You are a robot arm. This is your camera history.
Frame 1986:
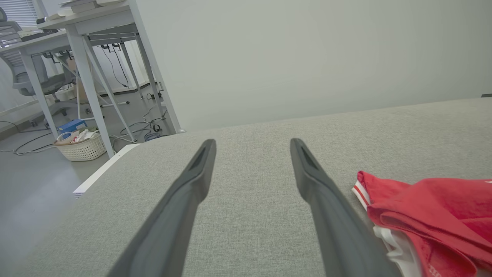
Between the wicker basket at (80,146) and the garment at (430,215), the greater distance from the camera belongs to the wicker basket.
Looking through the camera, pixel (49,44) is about 43.6 inches away.
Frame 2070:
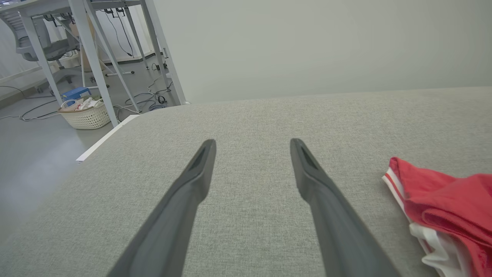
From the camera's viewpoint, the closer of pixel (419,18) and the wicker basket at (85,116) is pixel (419,18).
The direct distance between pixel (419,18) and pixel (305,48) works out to 12.3 inches.
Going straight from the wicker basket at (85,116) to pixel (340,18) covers 58.4 inches.
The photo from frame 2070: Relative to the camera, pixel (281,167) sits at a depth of 10.0 inches.
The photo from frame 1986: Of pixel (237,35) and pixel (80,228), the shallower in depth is pixel (80,228).
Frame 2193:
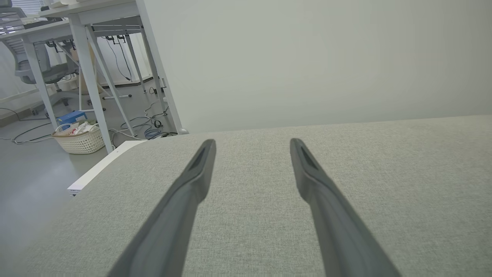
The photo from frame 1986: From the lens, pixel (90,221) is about 11.4 inches away.
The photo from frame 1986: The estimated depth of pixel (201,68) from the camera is 26.9 inches.
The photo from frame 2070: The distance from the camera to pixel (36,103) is 78.6 inches.
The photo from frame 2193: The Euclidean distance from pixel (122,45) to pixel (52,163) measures 64.0 inches.
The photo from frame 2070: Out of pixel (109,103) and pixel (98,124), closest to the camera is pixel (109,103).
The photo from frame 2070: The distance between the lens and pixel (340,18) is 20.7 inches.
